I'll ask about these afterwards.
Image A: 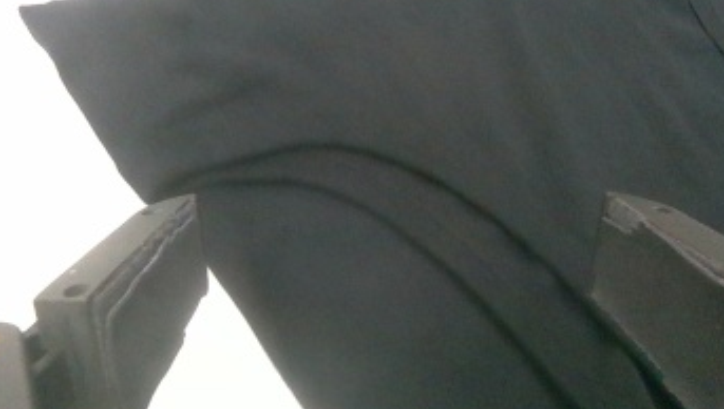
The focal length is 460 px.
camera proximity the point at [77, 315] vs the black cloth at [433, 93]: point at [77, 315]
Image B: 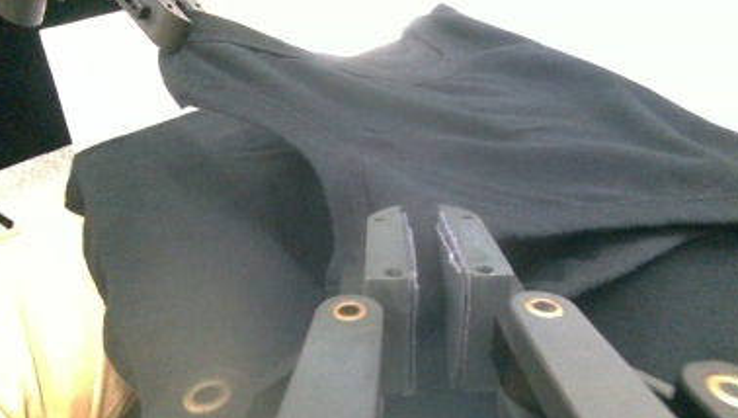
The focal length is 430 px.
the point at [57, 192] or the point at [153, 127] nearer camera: point at [153, 127]
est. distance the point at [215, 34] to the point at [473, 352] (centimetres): 22
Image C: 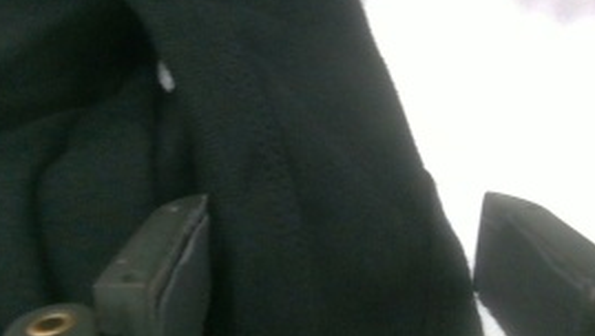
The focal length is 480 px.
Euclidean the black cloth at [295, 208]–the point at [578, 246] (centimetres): 5
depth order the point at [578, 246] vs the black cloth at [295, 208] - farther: black cloth at [295, 208]
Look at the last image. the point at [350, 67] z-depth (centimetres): 14
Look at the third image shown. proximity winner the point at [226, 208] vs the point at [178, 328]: point at [178, 328]
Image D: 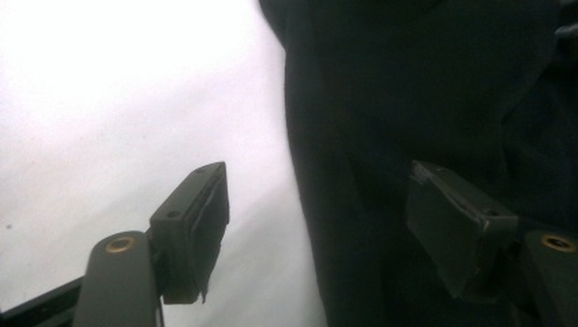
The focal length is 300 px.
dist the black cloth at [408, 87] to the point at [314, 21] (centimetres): 8
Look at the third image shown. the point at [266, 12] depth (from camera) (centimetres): 13
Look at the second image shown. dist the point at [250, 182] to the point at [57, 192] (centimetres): 145
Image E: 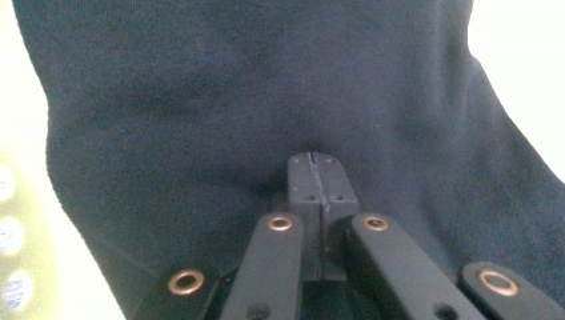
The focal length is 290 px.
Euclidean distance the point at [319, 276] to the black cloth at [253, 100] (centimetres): 7
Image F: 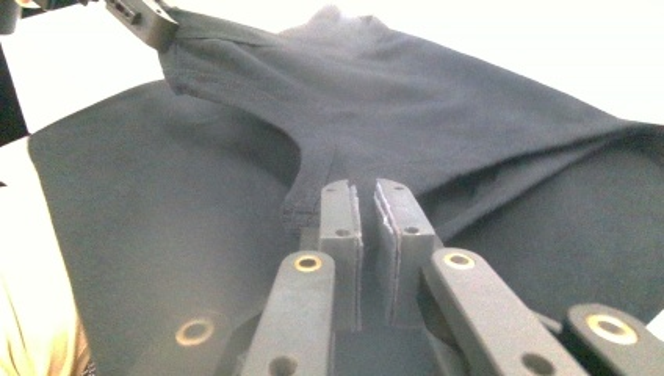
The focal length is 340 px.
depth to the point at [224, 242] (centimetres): 18
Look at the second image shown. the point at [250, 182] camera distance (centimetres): 26
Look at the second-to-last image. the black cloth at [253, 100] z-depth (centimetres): 11
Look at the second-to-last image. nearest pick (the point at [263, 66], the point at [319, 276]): point at [319, 276]
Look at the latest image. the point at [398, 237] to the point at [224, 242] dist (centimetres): 13
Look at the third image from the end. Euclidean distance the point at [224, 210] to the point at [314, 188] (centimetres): 5
